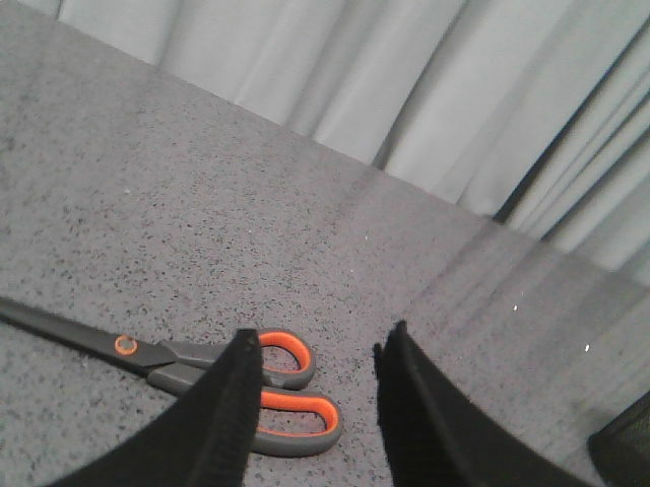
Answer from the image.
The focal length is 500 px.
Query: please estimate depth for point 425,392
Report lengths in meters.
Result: 0.094 meters
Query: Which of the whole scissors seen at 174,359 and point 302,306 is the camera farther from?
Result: point 302,306
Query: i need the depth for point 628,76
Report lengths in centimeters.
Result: 67.0 centimeters
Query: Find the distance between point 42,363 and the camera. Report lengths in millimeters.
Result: 223 millimeters
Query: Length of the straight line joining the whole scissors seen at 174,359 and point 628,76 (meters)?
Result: 0.687 meters
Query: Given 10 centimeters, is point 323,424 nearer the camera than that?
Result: no
